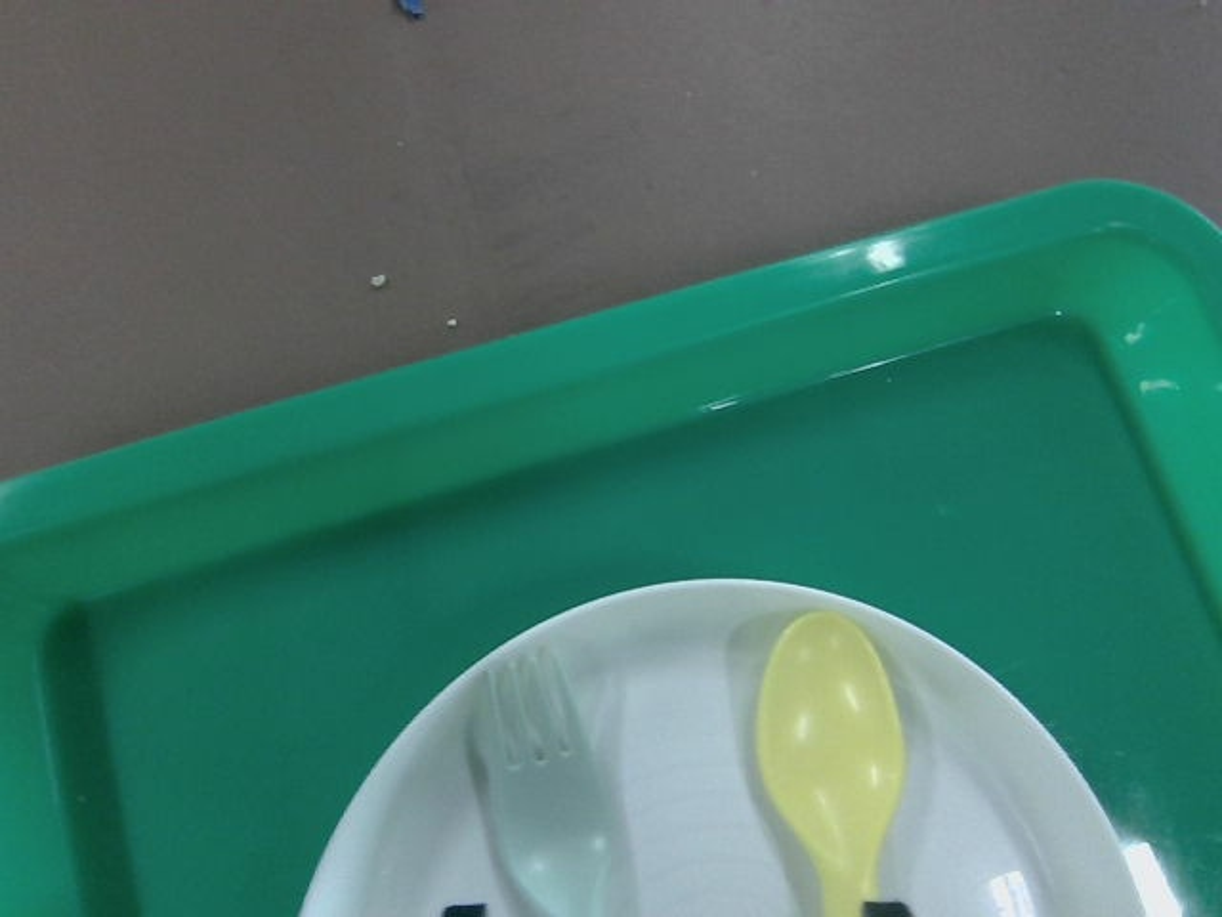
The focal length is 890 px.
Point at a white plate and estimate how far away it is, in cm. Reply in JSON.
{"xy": [1003, 831], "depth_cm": 20.8}
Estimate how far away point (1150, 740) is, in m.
0.217
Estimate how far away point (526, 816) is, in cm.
19.8
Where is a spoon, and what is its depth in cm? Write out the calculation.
Position in the image: (829, 736)
Edge pixels: (759, 766), (904, 763)
Apparent size = √((904 − 759)² + (766 − 763)²) = 145 px
Physical size ≈ 3.3 cm
Depth = focal length × physical size ÷ apparent size = 890 × 3.3 ÷ 145 = 20.3 cm
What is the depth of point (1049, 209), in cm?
21.3
